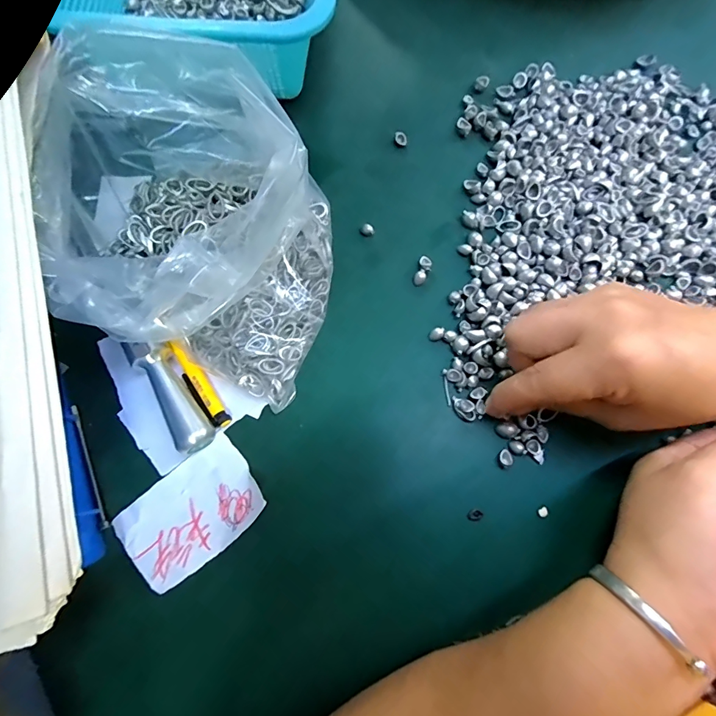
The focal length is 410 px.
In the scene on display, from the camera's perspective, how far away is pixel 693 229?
0.936 feet

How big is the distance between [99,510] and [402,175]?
0.950 feet

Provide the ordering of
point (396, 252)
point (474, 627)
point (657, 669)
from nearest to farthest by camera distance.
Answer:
point (657, 669)
point (474, 627)
point (396, 252)

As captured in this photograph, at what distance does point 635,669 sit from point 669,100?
1.257ft

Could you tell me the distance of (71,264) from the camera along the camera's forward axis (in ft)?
0.676

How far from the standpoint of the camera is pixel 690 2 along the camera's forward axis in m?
0.371

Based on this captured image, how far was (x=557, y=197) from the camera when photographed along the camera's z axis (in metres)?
0.291

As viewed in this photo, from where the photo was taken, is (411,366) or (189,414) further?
(411,366)

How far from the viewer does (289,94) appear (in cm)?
30.7

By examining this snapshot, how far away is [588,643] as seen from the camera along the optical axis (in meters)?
0.164

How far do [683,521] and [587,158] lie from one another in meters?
0.250

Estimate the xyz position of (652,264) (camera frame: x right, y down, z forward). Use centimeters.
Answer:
(19.9, -6.3, 27.8)

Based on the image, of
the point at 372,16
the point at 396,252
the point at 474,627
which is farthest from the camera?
the point at 372,16

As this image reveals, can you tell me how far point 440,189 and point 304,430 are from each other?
19.6 cm

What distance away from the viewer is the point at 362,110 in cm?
32.0

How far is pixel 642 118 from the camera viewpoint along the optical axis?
0.305 m

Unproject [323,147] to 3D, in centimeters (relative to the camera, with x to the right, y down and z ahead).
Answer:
(-2.5, -15.5, 30.4)

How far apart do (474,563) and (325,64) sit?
0.376 meters

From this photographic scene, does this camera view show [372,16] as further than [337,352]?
Yes

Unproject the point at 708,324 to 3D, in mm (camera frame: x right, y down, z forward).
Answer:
(168, -16, 197)

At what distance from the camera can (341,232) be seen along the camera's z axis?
11.23 inches

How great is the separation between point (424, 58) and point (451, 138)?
0.275 ft

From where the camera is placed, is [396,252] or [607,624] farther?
[396,252]
